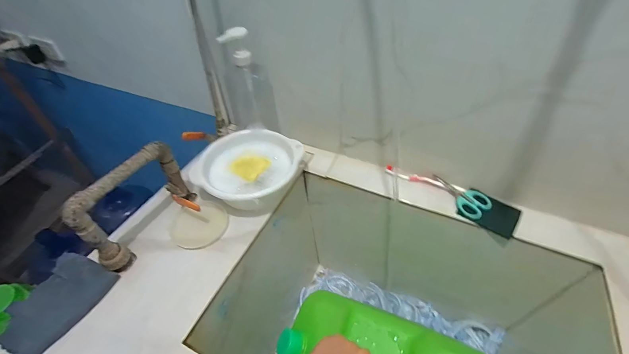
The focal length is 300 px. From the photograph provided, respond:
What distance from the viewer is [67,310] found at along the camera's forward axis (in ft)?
1.60

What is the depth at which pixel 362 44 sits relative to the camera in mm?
553

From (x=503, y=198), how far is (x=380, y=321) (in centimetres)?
36.4

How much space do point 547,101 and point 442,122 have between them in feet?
0.53

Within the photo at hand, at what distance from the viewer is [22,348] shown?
1.490 ft

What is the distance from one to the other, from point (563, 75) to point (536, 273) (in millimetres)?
376

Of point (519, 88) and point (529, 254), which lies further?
point (529, 254)

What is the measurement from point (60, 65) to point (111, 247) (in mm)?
1362

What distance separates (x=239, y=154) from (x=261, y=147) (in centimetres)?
5.3

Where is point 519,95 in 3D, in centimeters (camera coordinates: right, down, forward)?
(33.3, -13.3, 48.6)

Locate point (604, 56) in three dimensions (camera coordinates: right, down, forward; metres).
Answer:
(0.390, -0.162, 0.402)

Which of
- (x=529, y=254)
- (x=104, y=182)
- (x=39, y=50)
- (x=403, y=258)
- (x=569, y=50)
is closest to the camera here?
(x=569, y=50)

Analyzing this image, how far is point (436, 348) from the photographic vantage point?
16.11 inches

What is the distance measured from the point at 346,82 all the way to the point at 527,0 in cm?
30.5

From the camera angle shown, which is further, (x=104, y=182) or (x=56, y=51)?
(x=56, y=51)

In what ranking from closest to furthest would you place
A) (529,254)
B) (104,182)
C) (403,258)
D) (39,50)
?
(104,182) → (529,254) → (403,258) → (39,50)

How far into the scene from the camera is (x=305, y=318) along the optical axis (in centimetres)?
44.1

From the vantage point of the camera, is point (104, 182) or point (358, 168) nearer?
point (104, 182)

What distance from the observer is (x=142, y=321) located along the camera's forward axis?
486mm

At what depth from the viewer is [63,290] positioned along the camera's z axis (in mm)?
499

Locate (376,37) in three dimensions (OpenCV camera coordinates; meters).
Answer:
(0.111, -0.248, 0.534)

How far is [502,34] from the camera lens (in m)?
0.46

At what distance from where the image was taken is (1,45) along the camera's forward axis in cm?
112.1
